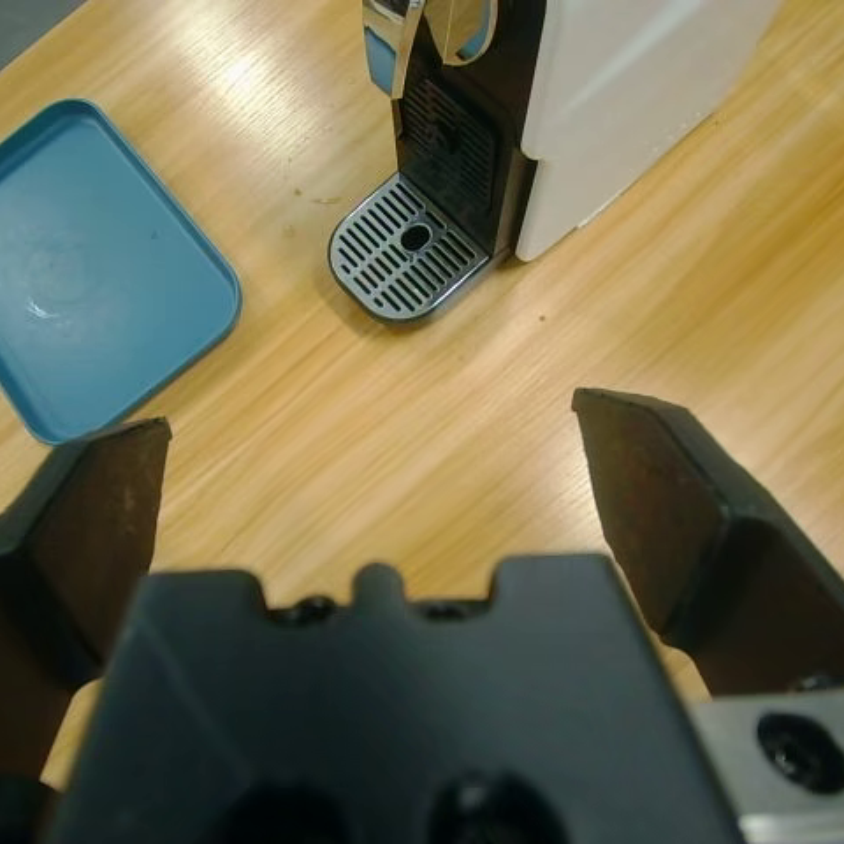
Which side border of the image, right or left, has less space between it and the blue tray near <83, 282>? left
Which half of the picture (left or right) would you mask so that the blue tray near <83, 282> stays visible? right
